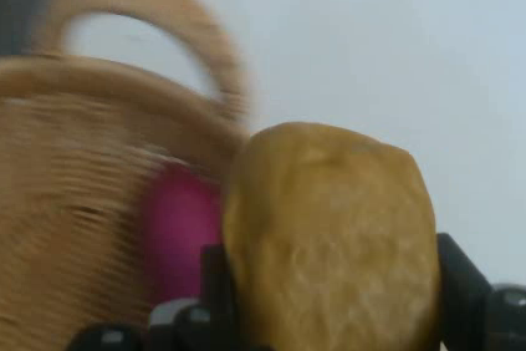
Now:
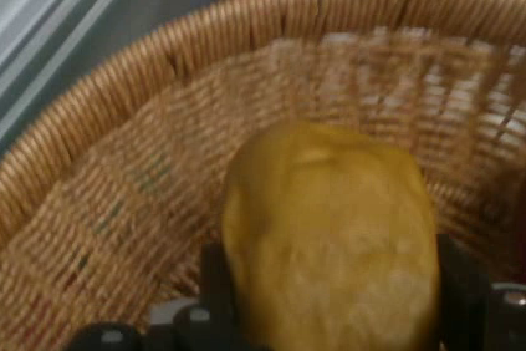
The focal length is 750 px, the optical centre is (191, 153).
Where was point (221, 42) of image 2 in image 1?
out of view
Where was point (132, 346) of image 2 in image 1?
on the gripper
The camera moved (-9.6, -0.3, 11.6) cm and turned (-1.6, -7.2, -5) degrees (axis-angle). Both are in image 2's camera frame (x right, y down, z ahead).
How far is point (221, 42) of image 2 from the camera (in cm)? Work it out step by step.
In image 1: out of view, so can't triangulate
Estimated depth ~ 30.0 cm
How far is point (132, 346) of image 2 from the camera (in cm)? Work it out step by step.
In image 1: it moves with the camera, so can't triangulate
Estimated depth ~ 12.7 cm
